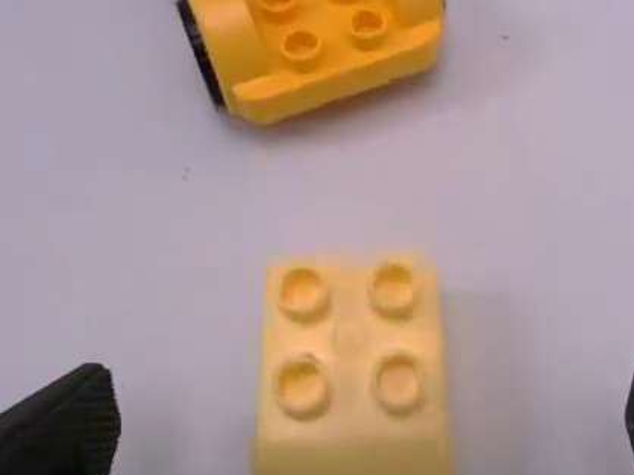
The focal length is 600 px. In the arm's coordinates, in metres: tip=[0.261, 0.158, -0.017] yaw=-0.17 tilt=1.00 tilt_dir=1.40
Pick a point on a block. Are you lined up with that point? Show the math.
Block: at (352, 446)
Spot straight below the gripper: (370, 395)
Gap right in the image: about -0.003 m
Gap up in the image: about -0.008 m
Image right, in the arm's axes = (cos(yaw), sin(yaw)) = (cos(-0.17), sin(-0.17)) = (0.986, -0.169)
Image up, in the arm's axes = (-sin(yaw), cos(yaw)) = (0.169, 0.986)
Move = gap right * image right + gap up * image up = -0.003 * (0.986, -0.169) + (-0.008) * (0.169, 0.986) = (-0.004, -0.007) m
Target = tip + move = (0.261, 0.158) + (-0.004, -0.007) = (0.257, 0.151) m
Distance to move = sqrt((-0.004)^2 + (-0.007)^2) = 0.008 m
Lined up (within 0.02 m)? 0.008 < 0.02, so yes
